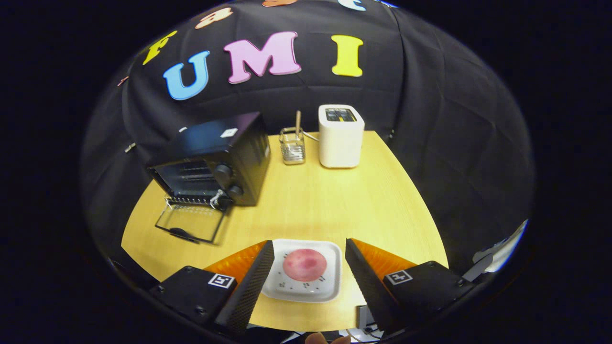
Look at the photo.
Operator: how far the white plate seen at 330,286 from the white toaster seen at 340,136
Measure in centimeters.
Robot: About 39.1cm
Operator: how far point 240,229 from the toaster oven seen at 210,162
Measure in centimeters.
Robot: About 19.1cm
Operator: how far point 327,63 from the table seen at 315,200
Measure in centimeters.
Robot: About 70.0cm
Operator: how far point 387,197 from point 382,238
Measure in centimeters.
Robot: About 12.9cm
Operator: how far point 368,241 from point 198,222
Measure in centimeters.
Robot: About 43.3cm
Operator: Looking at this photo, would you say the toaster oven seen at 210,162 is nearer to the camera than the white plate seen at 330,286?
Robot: No
